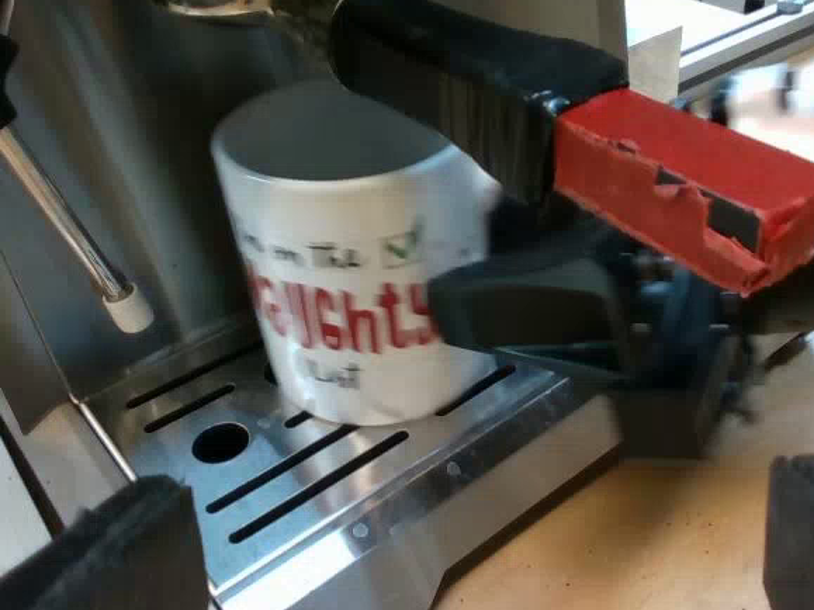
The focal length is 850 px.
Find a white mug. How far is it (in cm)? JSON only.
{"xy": [352, 252], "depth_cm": 25.5}
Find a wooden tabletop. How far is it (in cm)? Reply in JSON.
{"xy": [661, 561], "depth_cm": 30.8}
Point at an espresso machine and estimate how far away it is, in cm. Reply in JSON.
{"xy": [127, 110], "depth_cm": 27.6}
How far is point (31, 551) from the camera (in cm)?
26.8
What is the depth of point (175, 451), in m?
0.289
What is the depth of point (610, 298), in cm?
22.7
